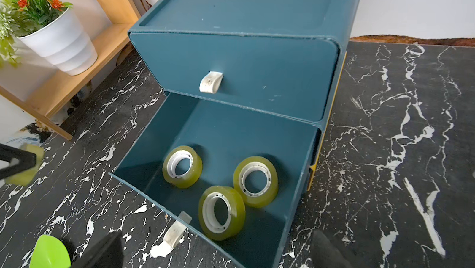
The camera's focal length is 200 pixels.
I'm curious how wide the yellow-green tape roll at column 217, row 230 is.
My estimate is 4.8 centimetres.
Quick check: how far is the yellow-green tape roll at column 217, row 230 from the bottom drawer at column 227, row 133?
roughly 11.7 centimetres
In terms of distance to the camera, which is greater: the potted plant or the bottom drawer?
Looks like the potted plant.
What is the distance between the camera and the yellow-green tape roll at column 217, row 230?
Roughly 19.6 centimetres.
